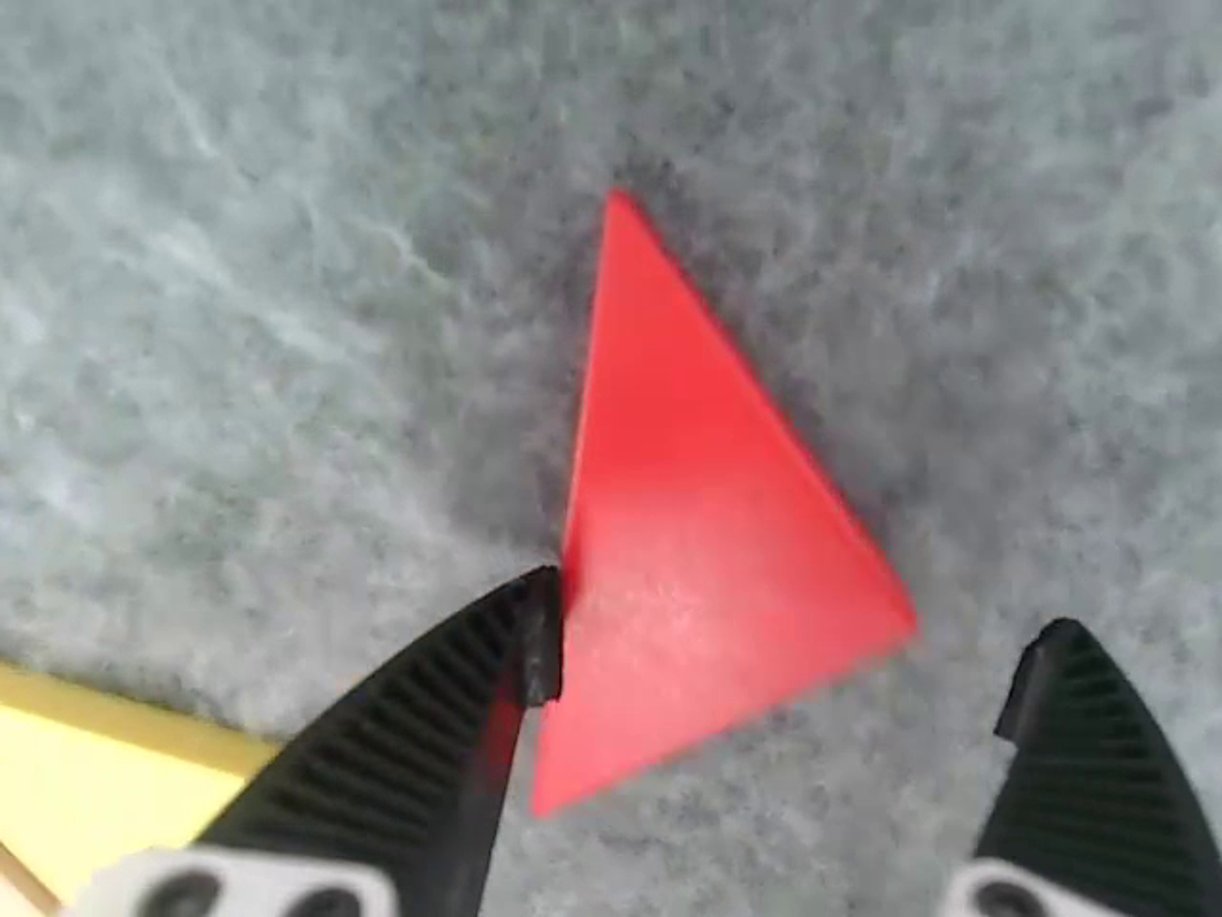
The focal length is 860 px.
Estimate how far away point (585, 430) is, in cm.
11.1
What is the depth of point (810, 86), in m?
0.101
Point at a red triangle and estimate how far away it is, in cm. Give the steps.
Location: (728, 587)
Endpoints: (569, 502), (867, 538)
Apparent span = sqrt((867 - 569)^2 + (538 - 502)^2) = 300 px
True span ≈ 3.9 cm
Depth = focal length * true span / apparent span = 860 * 3.9 / 300 = 11.2 cm
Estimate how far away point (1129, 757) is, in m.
0.088
